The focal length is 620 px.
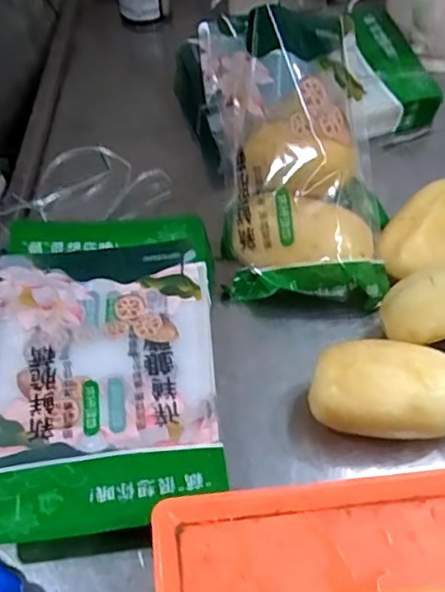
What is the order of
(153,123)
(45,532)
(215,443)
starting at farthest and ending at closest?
(153,123) → (215,443) → (45,532)

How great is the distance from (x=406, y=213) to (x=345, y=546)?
1.297ft

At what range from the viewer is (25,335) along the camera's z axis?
57.9cm

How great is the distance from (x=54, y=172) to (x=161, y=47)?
331 millimetres

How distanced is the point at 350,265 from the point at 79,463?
331 millimetres

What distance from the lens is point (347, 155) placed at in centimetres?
60.2

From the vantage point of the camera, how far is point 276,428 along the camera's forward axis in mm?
557

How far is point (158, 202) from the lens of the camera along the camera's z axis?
2.461 feet

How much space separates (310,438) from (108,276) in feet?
0.85

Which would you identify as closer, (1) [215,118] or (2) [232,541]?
(2) [232,541]

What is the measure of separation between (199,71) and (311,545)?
2.031 ft

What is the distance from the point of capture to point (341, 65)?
640 mm

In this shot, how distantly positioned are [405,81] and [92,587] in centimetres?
74.9

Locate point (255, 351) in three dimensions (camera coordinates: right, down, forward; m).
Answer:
(0.033, 0.059, 0.626)

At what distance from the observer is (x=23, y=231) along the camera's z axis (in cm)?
66.6

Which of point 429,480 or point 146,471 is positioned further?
point 146,471

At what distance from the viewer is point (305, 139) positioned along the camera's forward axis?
2.017ft

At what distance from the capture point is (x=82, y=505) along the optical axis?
1.554 ft

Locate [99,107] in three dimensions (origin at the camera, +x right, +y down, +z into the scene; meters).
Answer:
(-0.180, -0.270, 0.933)

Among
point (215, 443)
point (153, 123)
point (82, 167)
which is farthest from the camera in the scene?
point (153, 123)

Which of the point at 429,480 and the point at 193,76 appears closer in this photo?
the point at 429,480

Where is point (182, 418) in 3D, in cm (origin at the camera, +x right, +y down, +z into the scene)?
(-3.5, 10.7, 52.5)

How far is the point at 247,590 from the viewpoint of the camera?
36.0cm
